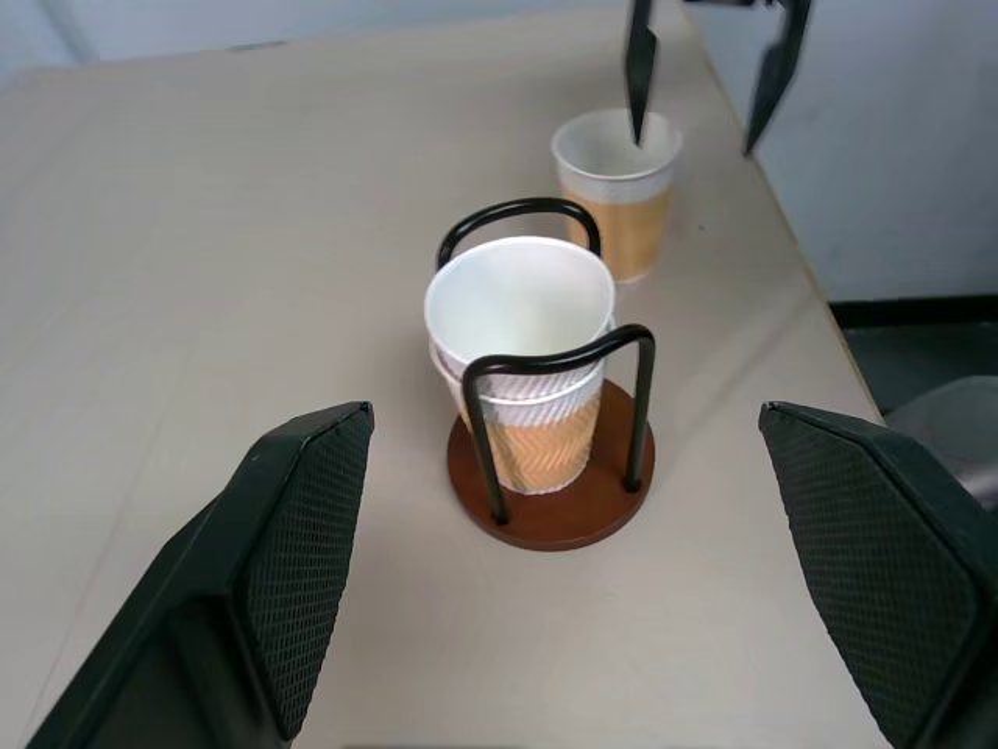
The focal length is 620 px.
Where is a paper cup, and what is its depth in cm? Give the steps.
Location: (618, 180)
Endpoints: (559, 182), (668, 203)
Apparent size = √((668 − 559)² + (203 − 182)²) = 111 px
Physical size ≈ 6.1 cm
Distance from the camera = focal length × physical size / apparent size = 620 × 6.1 / 111 = 34.1 cm
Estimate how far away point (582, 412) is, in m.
0.25
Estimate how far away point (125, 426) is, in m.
0.36
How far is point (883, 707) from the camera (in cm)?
7.1
